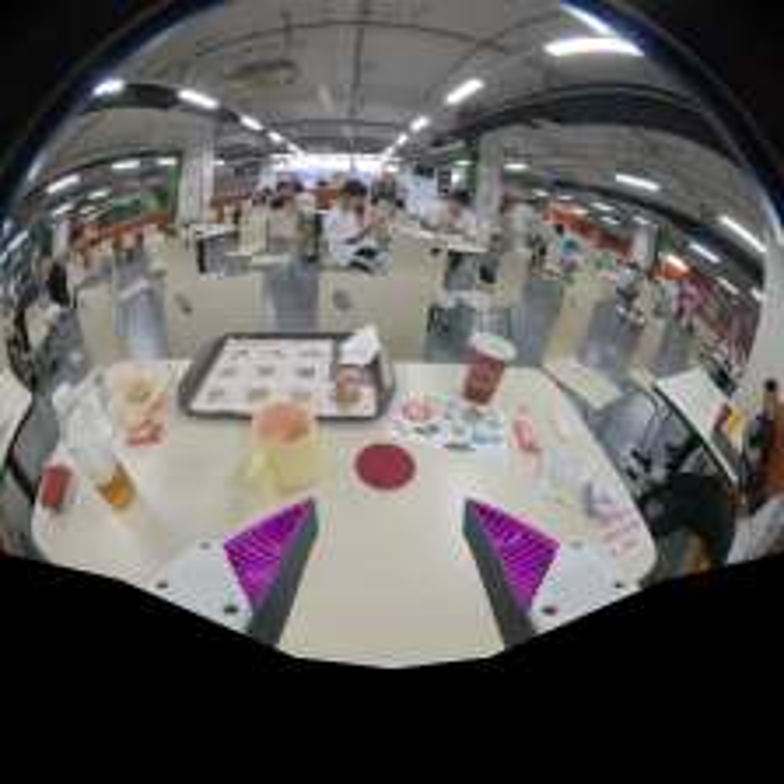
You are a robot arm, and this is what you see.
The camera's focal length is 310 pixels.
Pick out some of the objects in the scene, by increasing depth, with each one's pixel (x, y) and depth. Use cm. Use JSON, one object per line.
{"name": "red sauce packet", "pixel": [145, 432], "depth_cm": 41.0}
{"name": "yellow mug", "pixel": [288, 442], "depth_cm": 44.9}
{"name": "dark red round coaster", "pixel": [386, 467], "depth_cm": 45.2}
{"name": "red sauce packet", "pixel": [526, 439], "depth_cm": 53.3}
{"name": "red paper cup", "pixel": [488, 362], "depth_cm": 53.9}
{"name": "brown serving tray", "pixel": [383, 376], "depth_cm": 59.8}
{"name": "white crumpled napkin", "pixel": [362, 348], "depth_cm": 67.3}
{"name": "beige chair", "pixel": [197, 309], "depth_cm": 77.4}
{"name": "beige chair", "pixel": [348, 302], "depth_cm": 87.3}
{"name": "beige chair", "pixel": [561, 362], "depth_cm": 152.6}
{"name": "beige chair", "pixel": [638, 365], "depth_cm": 159.0}
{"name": "beige chair", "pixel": [505, 295], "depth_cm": 196.1}
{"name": "beige chair", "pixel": [155, 246], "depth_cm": 237.1}

